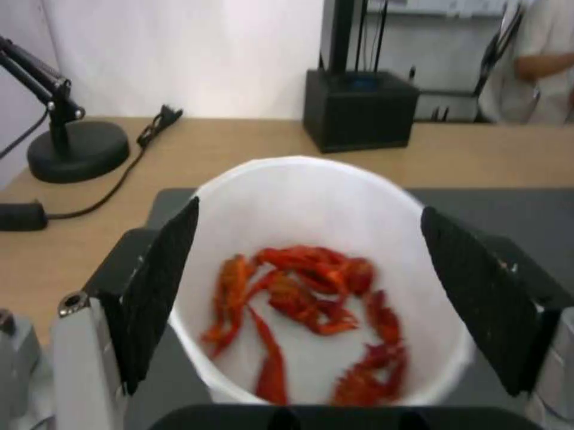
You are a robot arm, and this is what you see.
Camera-to-pixel 335,85 range?
(a) 0.277 m
(b) 0.067 m
(c) 0.563 m
(d) 0.137 m
(c) 0.563 m
Along the camera's optical axis, how much farther is the bowl at 311,238 than pixel 501,277?
(a) 0.119 m
(b) 0.254 m
(b) 0.254 m
Are the camera and pixel 298,180 less than 0.2 m apart?
(a) No
(b) Yes
(a) No
Along the viewing direction, how far away is pixel 136,372?
(a) 0.087 m
(b) 0.050 m
(a) 0.087 m
Please identify which of pixel 338,190 and pixel 121,347 is nearest the camera.
(a) pixel 121,347
(b) pixel 338,190
(a) pixel 121,347
